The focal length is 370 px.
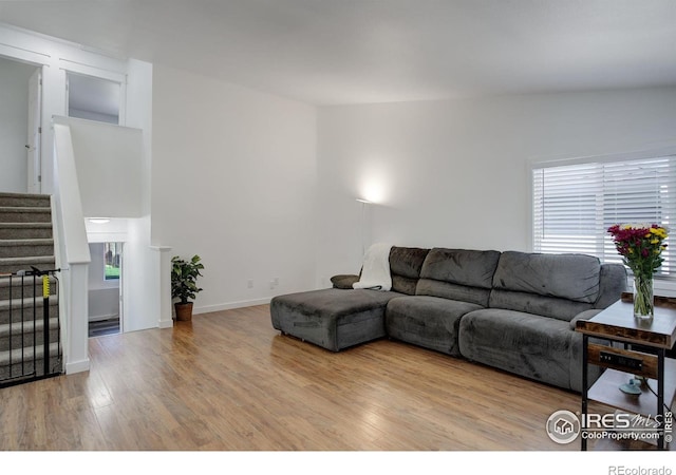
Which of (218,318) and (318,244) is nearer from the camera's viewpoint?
(218,318)

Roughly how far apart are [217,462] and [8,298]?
2926 millimetres

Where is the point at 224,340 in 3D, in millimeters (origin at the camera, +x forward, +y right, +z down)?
(3971, -1211, 1098)

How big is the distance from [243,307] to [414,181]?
3038mm

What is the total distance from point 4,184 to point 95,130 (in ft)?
7.36

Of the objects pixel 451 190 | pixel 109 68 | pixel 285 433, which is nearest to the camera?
pixel 285 433

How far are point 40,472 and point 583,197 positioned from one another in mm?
4573

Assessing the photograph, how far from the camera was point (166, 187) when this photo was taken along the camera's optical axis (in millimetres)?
4848

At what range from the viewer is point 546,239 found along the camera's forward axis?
395 cm

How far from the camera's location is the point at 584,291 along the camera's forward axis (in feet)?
10.7

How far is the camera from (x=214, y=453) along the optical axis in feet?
6.53

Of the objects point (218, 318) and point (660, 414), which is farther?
point (218, 318)

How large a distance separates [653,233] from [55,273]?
5076mm

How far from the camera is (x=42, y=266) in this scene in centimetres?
398

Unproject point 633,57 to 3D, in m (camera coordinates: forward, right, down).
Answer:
(2.72, 2.16, -1.32)

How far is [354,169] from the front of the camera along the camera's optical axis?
571 cm

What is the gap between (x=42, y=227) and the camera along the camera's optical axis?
4340 mm

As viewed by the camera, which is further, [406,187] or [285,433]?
[406,187]

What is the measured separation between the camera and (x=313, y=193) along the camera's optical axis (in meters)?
6.33

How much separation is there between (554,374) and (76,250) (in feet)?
13.1

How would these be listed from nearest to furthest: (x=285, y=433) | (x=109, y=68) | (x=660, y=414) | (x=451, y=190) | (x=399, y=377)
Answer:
(x=660, y=414), (x=285, y=433), (x=399, y=377), (x=451, y=190), (x=109, y=68)

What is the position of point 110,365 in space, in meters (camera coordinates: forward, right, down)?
(3.26, -1.99, 1.12)

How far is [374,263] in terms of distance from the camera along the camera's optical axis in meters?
4.84
